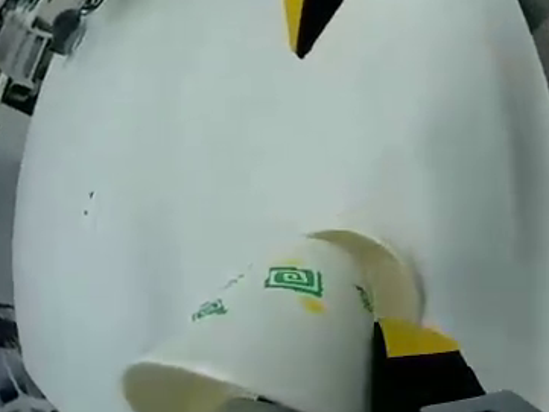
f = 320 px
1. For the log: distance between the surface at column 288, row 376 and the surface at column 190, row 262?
Somewhere around 0.298m.
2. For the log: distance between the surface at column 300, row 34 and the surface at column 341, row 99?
Somewhere around 0.152m.
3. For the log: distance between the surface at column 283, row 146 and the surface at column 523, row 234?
Somewhere around 0.224m.
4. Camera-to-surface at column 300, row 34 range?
I'd say 0.137m.
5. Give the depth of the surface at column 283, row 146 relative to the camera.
Roughly 0.302m from the viewpoint.
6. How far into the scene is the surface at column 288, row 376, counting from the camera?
The camera is 0.059m from the surface at column 288, row 376.
